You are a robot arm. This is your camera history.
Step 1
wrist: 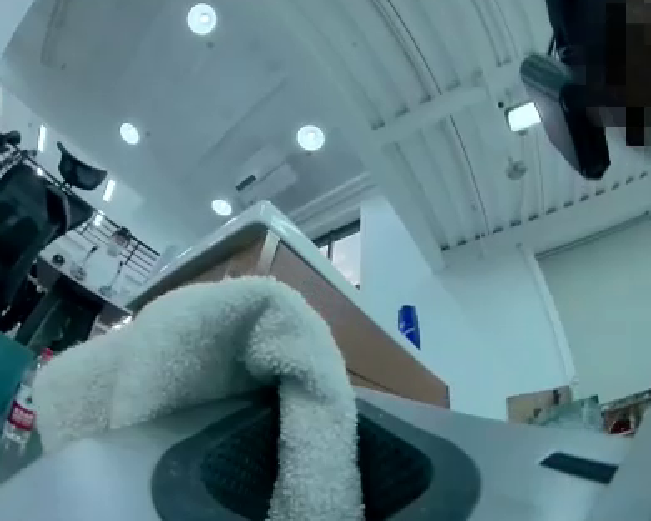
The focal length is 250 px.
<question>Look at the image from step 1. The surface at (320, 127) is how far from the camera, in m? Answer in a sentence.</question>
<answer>I'd estimate 5.22m.</answer>
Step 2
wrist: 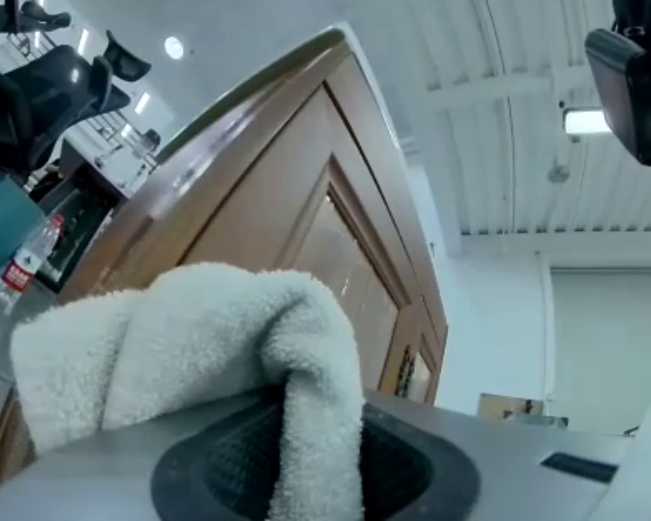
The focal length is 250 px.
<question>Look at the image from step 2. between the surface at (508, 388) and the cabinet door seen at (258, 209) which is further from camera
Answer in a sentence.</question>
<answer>The surface at (508, 388), it's more distant.</answer>
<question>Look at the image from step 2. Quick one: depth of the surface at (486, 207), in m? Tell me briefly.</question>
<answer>Roughly 2.89m.</answer>
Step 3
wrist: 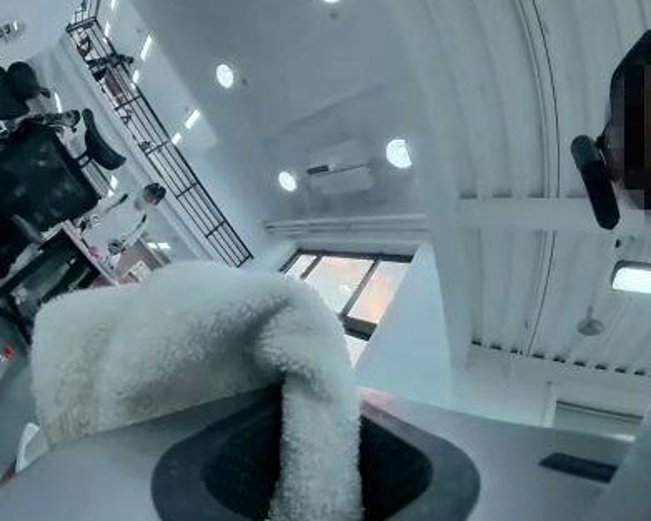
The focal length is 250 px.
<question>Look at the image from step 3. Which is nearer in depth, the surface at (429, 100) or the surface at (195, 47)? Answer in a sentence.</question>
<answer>Pretty sure it's the surface at (429, 100).</answer>
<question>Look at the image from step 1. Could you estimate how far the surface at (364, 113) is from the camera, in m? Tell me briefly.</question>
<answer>Maybe 2.12m.</answer>
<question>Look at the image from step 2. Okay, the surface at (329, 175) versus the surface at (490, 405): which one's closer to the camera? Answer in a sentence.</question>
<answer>It looks like the surface at (329, 175) is nearer.</answer>
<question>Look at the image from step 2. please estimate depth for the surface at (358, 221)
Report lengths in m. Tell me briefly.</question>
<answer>Close to 0.19m.</answer>
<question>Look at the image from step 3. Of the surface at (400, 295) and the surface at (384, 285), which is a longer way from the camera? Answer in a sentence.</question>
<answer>The surface at (384, 285) is further.</answer>
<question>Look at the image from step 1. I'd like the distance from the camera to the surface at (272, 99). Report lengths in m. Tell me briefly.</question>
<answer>Estimated at 4.88m.</answer>
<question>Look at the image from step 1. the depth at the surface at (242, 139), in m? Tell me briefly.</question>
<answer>Roughly 5.68m from the viewpoint.</answer>
